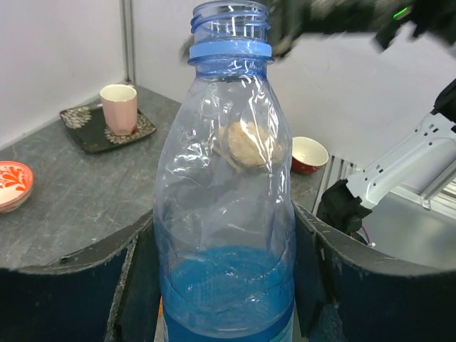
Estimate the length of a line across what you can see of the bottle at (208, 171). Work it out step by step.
Physical size ≈ 4.9 cm
Edges: (157, 171), (288, 171)
Size in pixels = 288 - 157 = 131 px
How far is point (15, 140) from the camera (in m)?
0.662
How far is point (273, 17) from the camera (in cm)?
24.1
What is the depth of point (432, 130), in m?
0.447
